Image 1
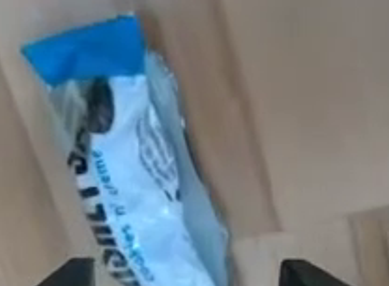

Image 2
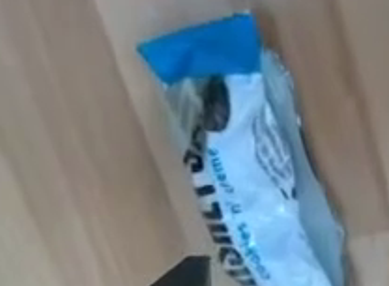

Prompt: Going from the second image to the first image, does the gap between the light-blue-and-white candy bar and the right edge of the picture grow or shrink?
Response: Grow

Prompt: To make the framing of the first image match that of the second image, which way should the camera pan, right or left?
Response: Left

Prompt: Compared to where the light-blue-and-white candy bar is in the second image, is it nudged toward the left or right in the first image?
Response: Left

